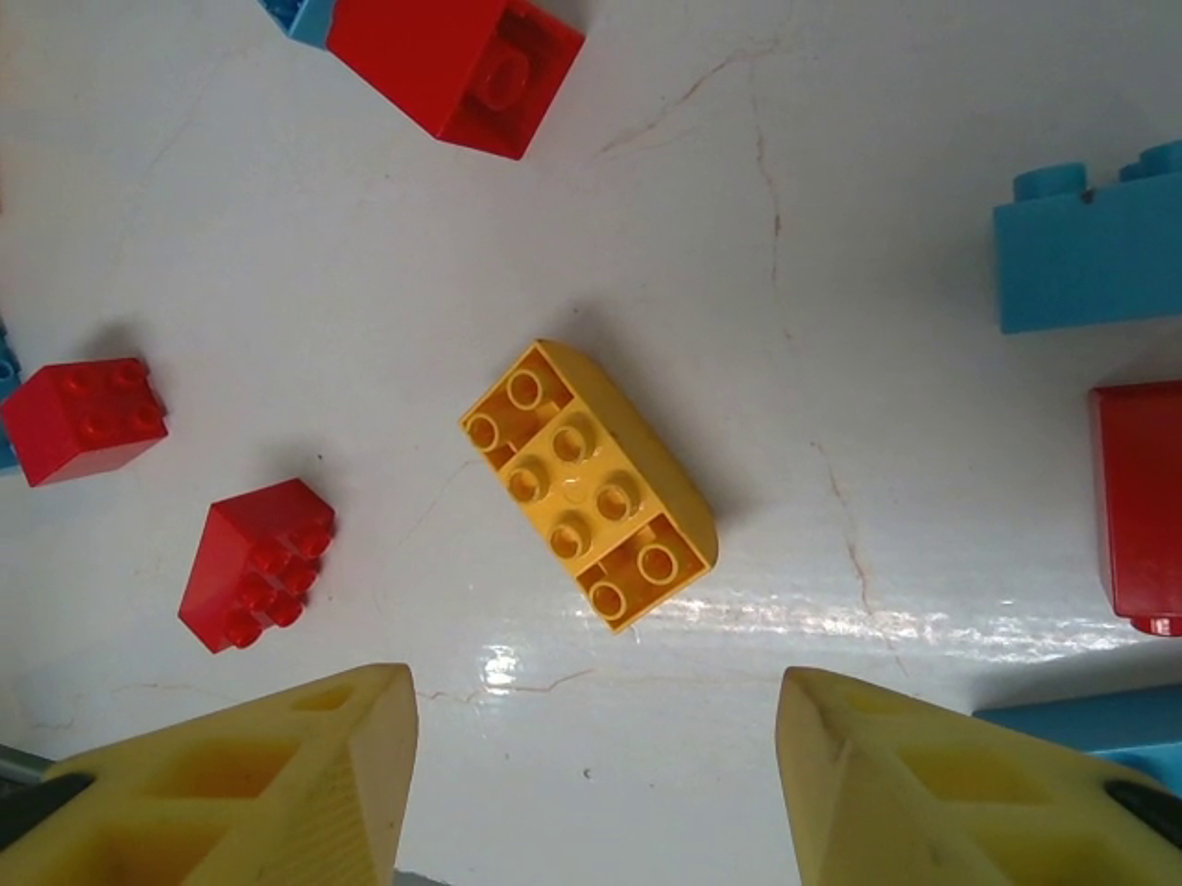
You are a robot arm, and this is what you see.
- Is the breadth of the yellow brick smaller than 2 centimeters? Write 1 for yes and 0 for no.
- 0
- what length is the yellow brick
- 6.2 centimeters
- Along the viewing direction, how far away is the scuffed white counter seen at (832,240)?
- 14.7 centimeters
